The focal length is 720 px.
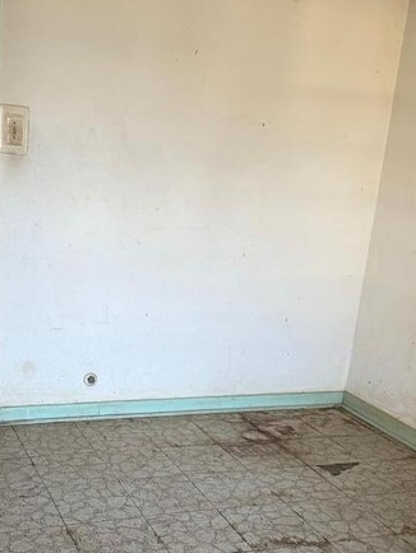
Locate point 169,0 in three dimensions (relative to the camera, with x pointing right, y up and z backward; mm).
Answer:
(-182, 1216, -3358)

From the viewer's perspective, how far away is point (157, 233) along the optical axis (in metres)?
3.51

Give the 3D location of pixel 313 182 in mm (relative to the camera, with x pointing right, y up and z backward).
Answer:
(532, 470, -3837)

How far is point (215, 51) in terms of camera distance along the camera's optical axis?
349 cm

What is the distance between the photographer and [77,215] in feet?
10.9

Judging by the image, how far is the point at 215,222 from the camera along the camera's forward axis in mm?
3630

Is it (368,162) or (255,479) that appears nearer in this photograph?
(255,479)

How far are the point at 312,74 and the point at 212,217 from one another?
2.78ft

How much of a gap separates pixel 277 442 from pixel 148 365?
2.46 feet

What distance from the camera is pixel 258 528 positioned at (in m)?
2.61

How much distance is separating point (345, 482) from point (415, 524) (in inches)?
15.4

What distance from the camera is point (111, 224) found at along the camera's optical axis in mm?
3409

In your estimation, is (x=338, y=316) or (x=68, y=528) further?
(x=338, y=316)

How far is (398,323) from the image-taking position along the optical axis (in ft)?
12.4

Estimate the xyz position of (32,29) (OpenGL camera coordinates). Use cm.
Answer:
(-75, 104, -313)

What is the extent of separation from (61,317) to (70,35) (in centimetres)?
125

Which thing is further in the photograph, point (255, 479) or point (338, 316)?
point (338, 316)

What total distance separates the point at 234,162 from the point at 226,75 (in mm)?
397

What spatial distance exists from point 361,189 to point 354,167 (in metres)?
0.13

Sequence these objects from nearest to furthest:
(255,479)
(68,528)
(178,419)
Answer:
(68,528), (255,479), (178,419)

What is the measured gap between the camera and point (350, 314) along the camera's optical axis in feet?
13.3

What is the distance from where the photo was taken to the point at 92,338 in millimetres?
3463

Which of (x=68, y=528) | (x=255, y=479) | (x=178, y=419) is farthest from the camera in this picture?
(x=178, y=419)
